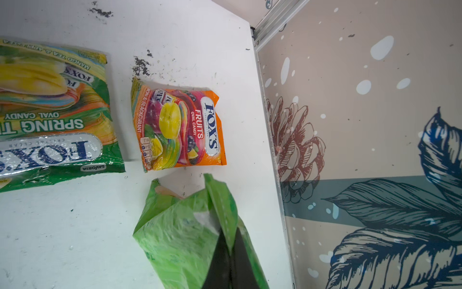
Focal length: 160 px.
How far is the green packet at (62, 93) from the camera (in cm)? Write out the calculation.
Physical size ≈ 14.7 cm
Endpoints: (62, 46), (62, 180)
Apparent size = 180 − 46 = 134 px
Distance = focal length × physical size / apparent size = 160 × 14.7 / 134 = 17.6 cm
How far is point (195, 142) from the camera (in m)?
0.256
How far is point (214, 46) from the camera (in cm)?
37.0
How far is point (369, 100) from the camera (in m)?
0.289
